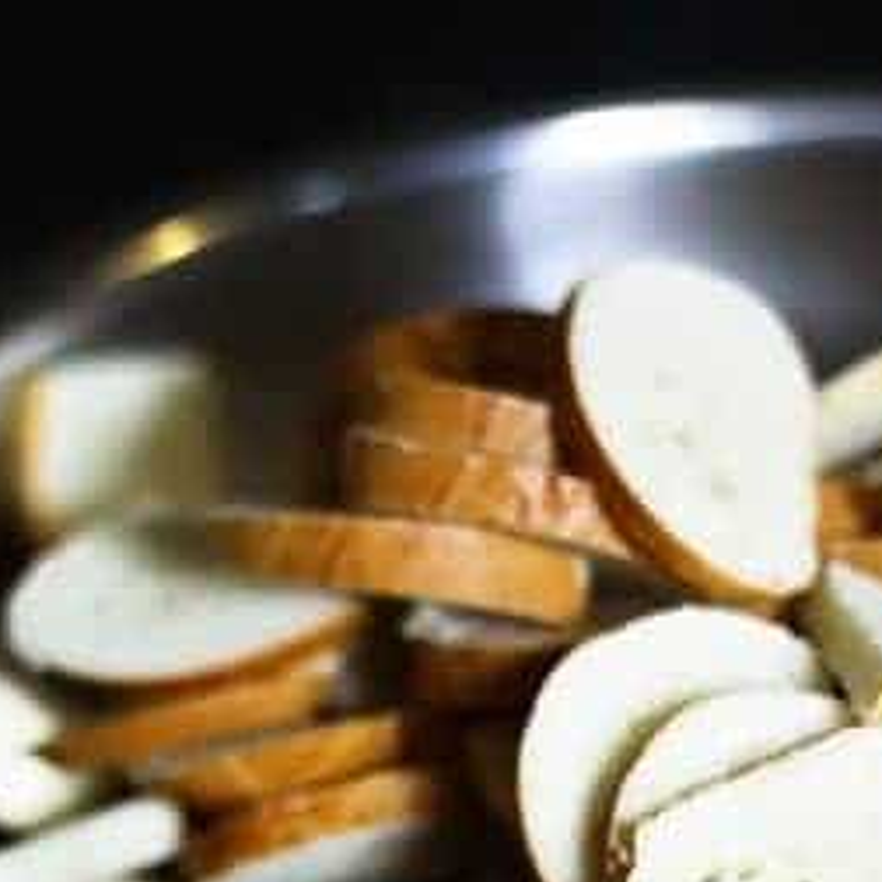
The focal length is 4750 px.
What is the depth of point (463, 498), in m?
0.690
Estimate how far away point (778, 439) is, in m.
0.710
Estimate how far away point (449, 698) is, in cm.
70.3
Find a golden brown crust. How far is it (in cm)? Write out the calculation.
Pixel: (404, 561)
Edges: (197, 530), (586, 589)
Span in the image = √((586 - 197)² + (589 - 530)²) = 393 px
Physical span ≈ 5.7 cm
Depth = focal length × physical span / span in the image = 4750 × 5.7 / 393 = 68.9 cm
